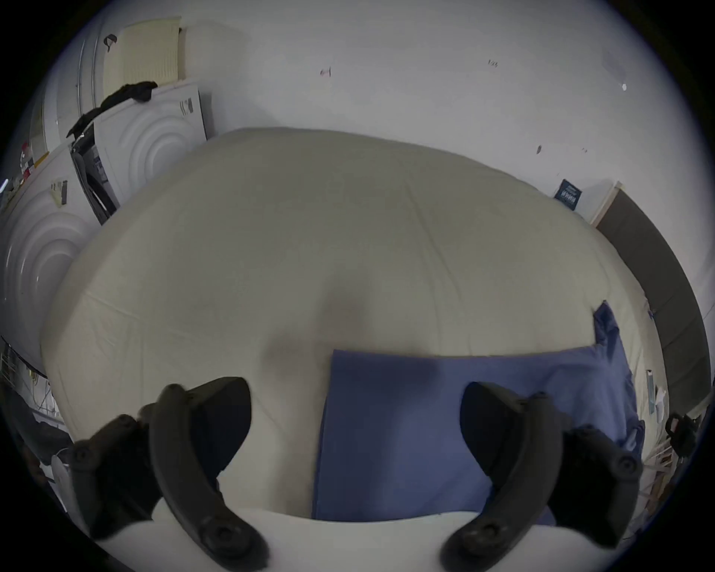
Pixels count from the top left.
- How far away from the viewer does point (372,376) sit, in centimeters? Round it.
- 17 cm
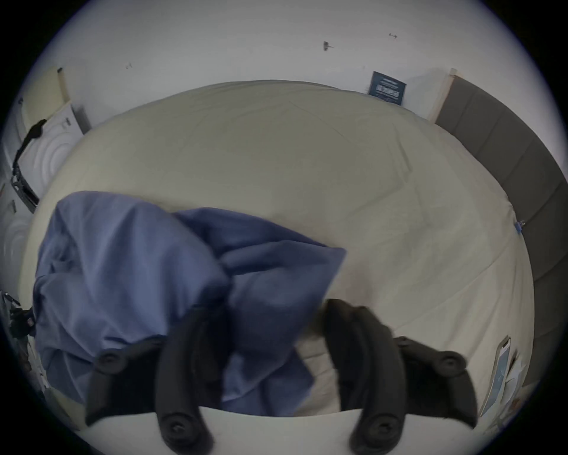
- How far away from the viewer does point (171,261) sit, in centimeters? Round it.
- 10 cm
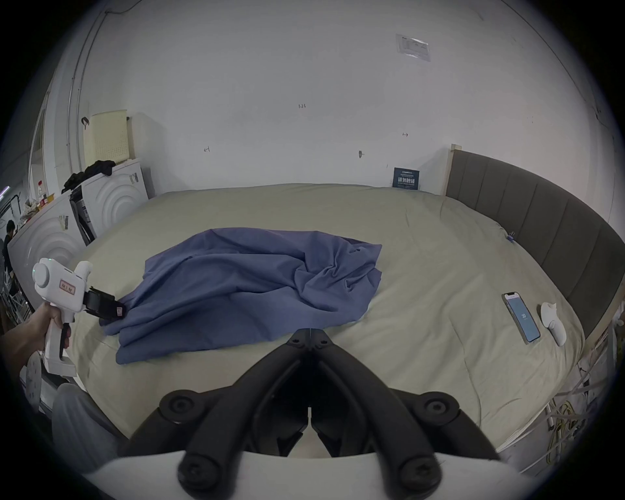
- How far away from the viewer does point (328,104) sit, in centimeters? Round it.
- 81 cm
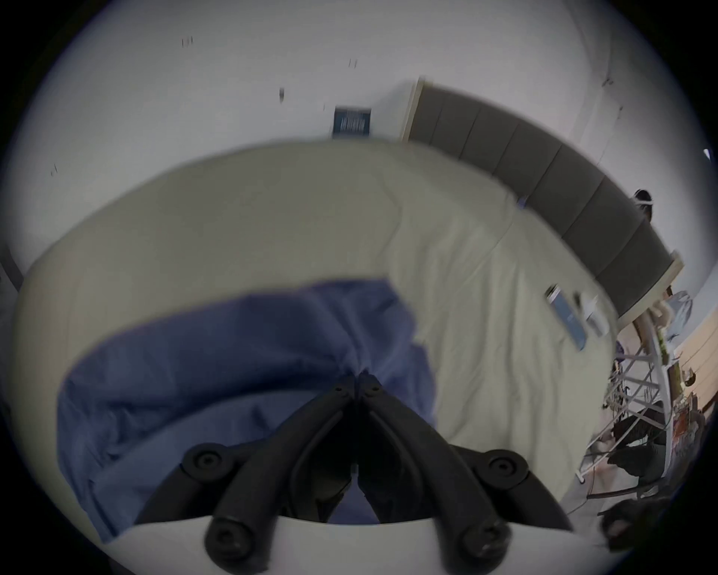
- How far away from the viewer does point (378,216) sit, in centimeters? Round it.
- 31 cm
